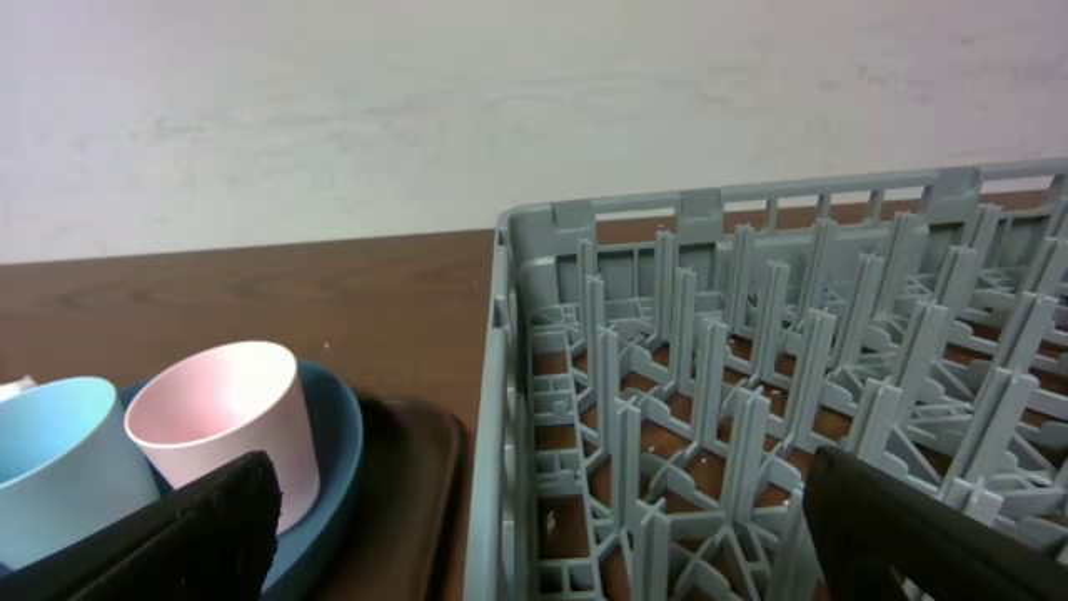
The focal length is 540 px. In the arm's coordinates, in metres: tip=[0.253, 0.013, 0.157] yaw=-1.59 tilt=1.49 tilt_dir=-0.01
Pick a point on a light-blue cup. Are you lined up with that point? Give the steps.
Light-blue cup: pixel (75, 476)
Where the gripper would land if lowered vertically: below the picture
Offset right in the picture ~ -0.207 m
Offset up in the picture ~ 0.096 m
Picture right, in the arm's axes = (cos(yaw), sin(yaw)) = (cos(-1.59), sin(-1.59)) = (-0.019, -1.000)
Picture up, in the arm's axes = (-sin(yaw), cos(yaw)) = (1.000, -0.019)
Move = offset right * picture right + offset up * picture up = -0.207 * (-0.019, -1.000) + 0.096 * (1.000, -0.019) = (0.100, 0.205) m
Goal = tip + move = (0.253, 0.013) + (0.100, 0.205) = (0.353, 0.218) m
Distance to move = sqrt(0.100**2 + 0.205**2) = 0.228 m
Lined up (within 0.02 m)? 0.228 >= 0.02, so no
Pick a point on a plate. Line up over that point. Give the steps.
Plate: pixel (306, 550)
Where the gripper would land if lowered vertically: below the picture
Offset right in the picture ~ -0.110 m
Offset up in the picture ~ 0.080 m
Picture right, in the arm's axes = (cos(yaw), sin(yaw)) = (cos(-1.59), sin(-1.59)) = (-0.019, -1.000)
Picture up, in the arm's axes = (-sin(yaw), cos(yaw)) = (1.000, -0.019)
Move = offset right * picture right + offset up * picture up = -0.110 * (-0.019, -1.000) + 0.080 * (1.000, -0.019) = (0.082, 0.108) m
Goal = tip + move = (0.253, 0.013) + (0.082, 0.108) = (0.335, 0.121) m
Distance to move = sqrt(0.082**2 + 0.108**2) = 0.136 m
Lined up already (within 0.02 m)? 0.136 >= 0.02, so no
